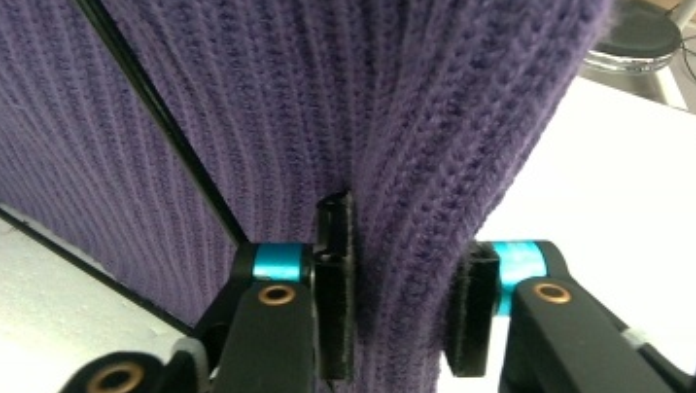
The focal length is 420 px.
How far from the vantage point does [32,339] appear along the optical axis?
6.09 inches

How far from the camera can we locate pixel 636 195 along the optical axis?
23.4 centimetres

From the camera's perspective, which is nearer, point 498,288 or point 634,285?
point 498,288

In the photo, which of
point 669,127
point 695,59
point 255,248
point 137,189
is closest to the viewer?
point 255,248

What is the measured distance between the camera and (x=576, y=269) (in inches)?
7.73

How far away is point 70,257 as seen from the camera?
17.7 cm

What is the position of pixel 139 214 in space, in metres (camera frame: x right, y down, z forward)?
(-0.069, 0.006, 0.138)

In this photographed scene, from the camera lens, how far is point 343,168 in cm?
9.2

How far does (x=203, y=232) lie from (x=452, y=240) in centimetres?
8.1

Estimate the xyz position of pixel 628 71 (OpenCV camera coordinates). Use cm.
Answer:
(57.0, -25.4, 86.6)

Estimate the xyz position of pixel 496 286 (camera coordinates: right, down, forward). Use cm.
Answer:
(2.7, 1.6, 7.6)

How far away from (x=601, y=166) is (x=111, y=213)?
0.833ft

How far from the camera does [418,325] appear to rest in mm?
79

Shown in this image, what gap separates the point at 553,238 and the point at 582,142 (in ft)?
0.284

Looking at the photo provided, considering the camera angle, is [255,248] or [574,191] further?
[574,191]

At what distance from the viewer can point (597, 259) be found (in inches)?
7.93

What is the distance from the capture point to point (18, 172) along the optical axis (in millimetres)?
165

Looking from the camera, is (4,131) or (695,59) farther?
(695,59)

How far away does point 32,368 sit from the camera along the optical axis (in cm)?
14.8

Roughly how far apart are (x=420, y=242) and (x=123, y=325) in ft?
0.467

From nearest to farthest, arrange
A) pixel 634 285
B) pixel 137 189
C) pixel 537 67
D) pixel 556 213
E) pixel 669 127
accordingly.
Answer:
pixel 537 67 → pixel 137 189 → pixel 634 285 → pixel 556 213 → pixel 669 127

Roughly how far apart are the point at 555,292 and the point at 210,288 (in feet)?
0.353

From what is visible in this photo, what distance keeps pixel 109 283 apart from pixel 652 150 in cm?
30.8
